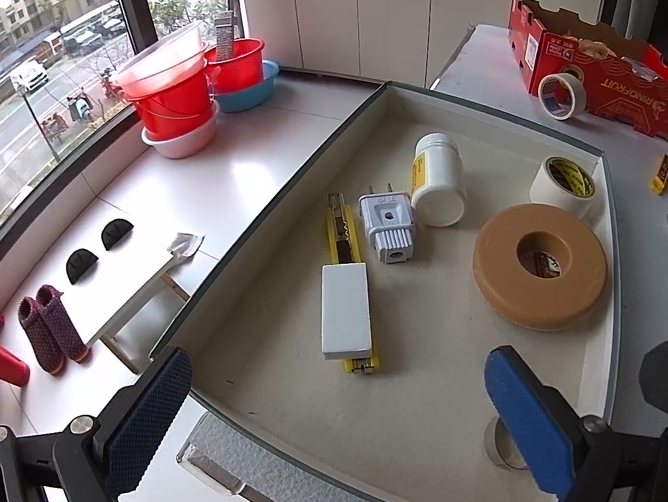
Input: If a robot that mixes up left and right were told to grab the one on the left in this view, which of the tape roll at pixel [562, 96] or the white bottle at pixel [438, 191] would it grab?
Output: the tape roll
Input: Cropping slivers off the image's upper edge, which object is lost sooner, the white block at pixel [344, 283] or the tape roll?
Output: the tape roll
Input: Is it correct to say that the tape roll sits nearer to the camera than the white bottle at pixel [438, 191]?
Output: no
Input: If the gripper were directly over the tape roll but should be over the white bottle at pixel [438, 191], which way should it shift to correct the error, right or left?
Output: left
